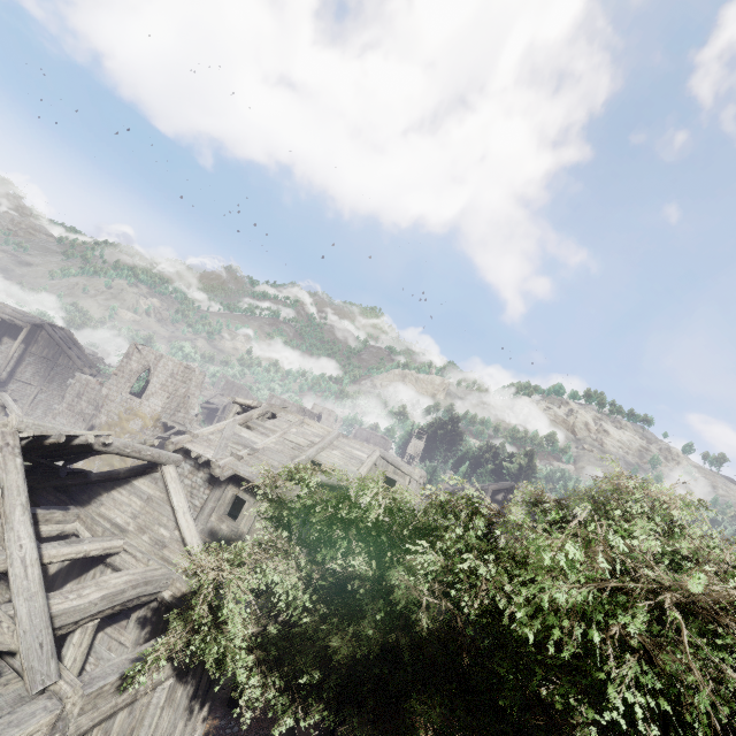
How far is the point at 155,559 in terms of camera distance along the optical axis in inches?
441

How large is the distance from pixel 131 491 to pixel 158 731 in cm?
650

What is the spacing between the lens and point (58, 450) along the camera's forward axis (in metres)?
10.1

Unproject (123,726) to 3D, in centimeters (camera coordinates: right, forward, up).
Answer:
(-485, 730, -711)

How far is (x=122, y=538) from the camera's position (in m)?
11.6

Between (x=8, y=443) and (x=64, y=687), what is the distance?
4.92 m

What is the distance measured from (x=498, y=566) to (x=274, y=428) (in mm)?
15206

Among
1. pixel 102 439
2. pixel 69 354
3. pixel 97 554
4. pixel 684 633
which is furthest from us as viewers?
pixel 69 354

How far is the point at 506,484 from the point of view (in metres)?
35.2

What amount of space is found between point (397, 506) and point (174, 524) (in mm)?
8094

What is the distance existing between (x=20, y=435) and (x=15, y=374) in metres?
39.3

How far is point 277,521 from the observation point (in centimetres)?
920

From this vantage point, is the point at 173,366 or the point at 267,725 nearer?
the point at 267,725

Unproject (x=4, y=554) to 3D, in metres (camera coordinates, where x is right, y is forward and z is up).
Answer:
(-8.64, 8.73, -4.44)

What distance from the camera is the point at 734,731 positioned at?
2.56 m

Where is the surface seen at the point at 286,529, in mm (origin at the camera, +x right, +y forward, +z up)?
(-2050, 9305, -4085)

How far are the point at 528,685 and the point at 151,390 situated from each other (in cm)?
3363

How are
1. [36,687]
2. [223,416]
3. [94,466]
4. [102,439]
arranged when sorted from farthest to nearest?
[223,416] → [94,466] → [102,439] → [36,687]

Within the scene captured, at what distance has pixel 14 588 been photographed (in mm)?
6645

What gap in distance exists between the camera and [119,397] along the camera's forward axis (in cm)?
3130

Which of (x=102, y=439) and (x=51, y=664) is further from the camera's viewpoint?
(x=102, y=439)

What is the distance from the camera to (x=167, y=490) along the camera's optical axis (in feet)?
38.9

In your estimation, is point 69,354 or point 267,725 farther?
point 69,354
